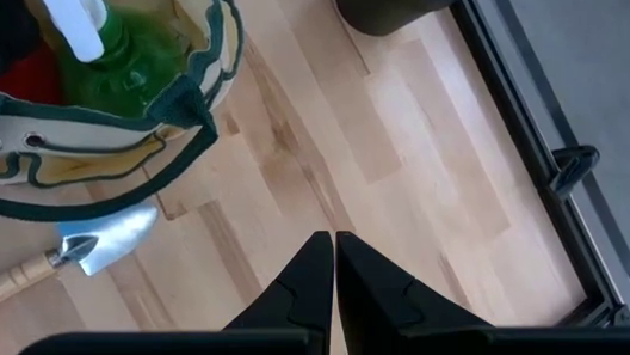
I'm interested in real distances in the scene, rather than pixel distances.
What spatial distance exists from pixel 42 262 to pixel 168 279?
0.089 metres

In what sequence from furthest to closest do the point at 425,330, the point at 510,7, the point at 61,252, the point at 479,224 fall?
1. the point at 510,7
2. the point at 479,224
3. the point at 61,252
4. the point at 425,330

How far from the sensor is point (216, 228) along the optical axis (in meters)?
0.324

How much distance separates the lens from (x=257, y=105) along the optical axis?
35.1 cm

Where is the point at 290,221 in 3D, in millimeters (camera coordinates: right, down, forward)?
(-22, 39, 345)

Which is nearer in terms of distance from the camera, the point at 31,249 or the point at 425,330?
the point at 425,330

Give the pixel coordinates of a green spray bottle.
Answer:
(121, 44)

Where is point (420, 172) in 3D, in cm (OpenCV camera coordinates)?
(10.6, -0.5, 39.4)

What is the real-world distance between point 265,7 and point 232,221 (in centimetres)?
20.2

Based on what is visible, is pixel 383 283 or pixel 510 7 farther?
pixel 510 7

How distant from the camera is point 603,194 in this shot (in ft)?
5.556

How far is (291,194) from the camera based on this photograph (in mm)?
349

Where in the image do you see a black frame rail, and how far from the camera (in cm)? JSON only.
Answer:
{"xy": [522, 123], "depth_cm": 42.4}

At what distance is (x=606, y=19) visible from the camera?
186.9 centimetres

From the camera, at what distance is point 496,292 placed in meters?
0.401

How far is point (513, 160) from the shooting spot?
43.2cm

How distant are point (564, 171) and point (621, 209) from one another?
1.673 metres

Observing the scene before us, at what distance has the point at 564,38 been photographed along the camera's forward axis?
1768 mm

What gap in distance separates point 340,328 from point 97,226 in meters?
0.220
